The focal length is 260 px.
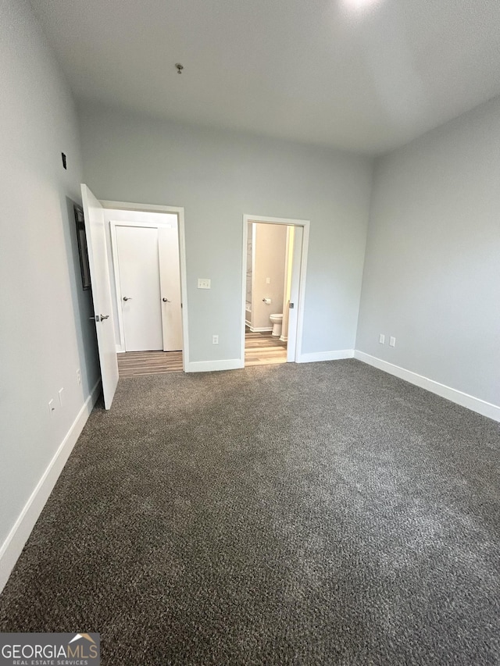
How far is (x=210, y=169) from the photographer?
316cm

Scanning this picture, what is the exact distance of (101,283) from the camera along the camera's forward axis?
266cm

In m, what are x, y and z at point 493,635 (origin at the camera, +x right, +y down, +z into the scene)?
(0.93, 1.15, 1.01)

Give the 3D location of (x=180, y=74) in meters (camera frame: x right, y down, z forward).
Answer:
(-0.58, -2.17, 2.21)

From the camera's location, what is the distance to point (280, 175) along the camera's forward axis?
11.2ft

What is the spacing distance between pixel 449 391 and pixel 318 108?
3.31 m

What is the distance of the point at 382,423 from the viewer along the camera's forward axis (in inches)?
97.6

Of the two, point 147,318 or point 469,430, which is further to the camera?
point 147,318

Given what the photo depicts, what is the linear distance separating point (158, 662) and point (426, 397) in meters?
3.16

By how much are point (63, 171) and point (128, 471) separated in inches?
94.8

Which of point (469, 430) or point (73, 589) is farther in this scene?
point (469, 430)

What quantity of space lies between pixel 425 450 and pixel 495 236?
2131 mm

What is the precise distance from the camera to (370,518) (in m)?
1.50

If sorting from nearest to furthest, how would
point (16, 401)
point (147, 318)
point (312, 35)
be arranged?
1. point (16, 401)
2. point (312, 35)
3. point (147, 318)

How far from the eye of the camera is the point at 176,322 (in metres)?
4.65

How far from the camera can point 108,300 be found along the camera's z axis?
2.99 metres

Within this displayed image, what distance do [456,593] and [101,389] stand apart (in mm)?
3184

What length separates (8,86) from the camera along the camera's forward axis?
1391mm

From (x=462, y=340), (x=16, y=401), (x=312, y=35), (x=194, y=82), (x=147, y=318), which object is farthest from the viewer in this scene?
(x=147, y=318)

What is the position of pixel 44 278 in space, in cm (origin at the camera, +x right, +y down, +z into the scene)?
(-133, -36, 172)

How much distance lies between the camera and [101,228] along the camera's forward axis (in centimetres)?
286

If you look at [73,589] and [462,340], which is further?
[462,340]

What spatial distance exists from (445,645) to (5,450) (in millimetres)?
1967
